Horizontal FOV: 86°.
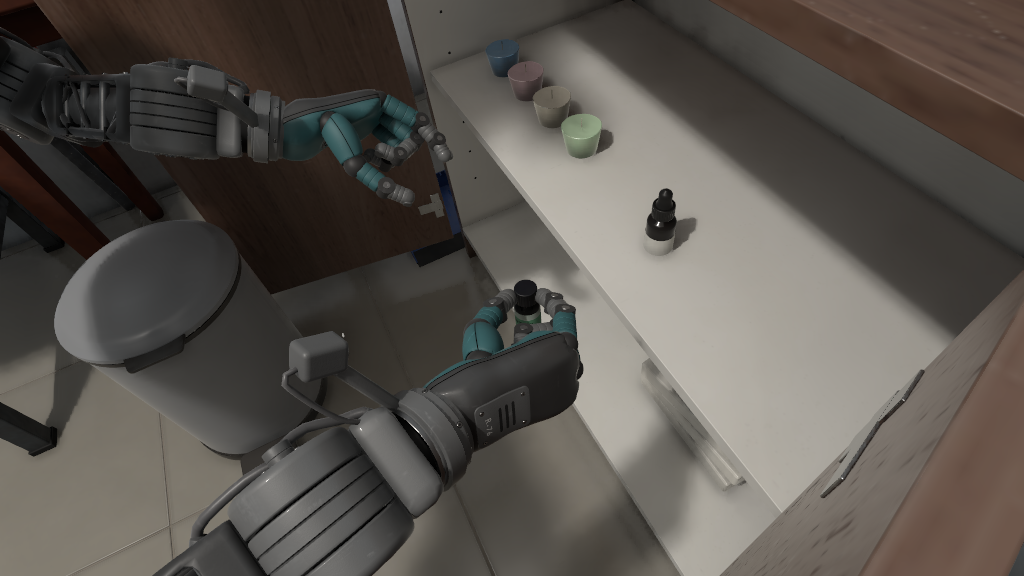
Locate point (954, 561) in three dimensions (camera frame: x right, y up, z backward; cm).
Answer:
(7.8, -4.8, -9.7)

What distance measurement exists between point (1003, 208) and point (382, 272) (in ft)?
3.372

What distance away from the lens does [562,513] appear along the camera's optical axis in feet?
2.861

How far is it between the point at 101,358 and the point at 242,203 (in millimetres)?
333

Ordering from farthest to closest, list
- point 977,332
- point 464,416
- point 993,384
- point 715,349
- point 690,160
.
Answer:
1. point 690,160
2. point 715,349
3. point 464,416
4. point 977,332
5. point 993,384

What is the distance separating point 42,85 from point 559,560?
35.06 inches

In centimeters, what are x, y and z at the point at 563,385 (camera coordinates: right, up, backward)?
(3.5, -6.5, -37.0)

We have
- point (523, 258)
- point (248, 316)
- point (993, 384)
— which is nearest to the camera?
point (993, 384)

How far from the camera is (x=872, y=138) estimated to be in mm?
637

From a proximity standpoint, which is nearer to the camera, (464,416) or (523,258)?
(464,416)

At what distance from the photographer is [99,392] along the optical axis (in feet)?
3.631

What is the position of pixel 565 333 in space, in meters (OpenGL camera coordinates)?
(0.036, -0.031, -0.374)

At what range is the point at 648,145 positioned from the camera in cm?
70.3

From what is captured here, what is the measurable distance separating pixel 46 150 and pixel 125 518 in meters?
0.907

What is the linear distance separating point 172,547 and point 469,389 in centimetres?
86.2

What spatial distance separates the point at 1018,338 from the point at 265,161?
0.543 m

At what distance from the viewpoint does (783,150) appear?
671 millimetres

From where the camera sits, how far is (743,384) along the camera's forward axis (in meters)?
0.493

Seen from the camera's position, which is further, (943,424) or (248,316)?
(248,316)

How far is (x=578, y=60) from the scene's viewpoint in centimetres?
83.8

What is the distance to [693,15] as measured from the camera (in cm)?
81.6

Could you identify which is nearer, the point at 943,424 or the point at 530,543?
the point at 943,424

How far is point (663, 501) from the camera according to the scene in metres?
0.773
